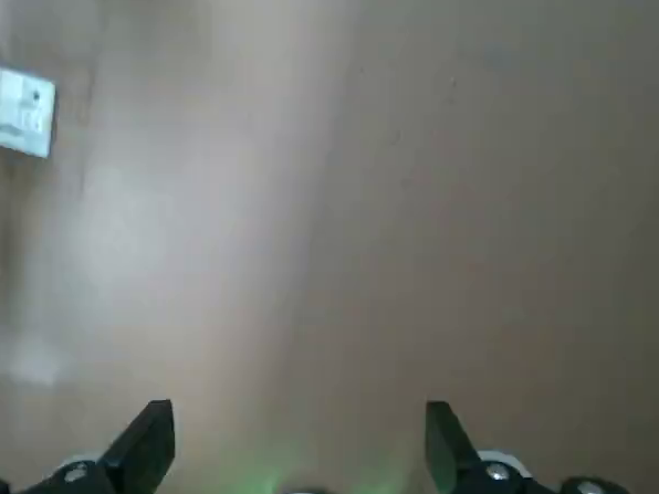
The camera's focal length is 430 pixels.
distance camera to the point at column 289, row 462: 25.6in.
distance camera to the point at column 194, row 327: 24.4in.
distance camera to the point at column 244, row 309: 24.0in.
distance camera to the point at column 35, row 427: 26.3in.
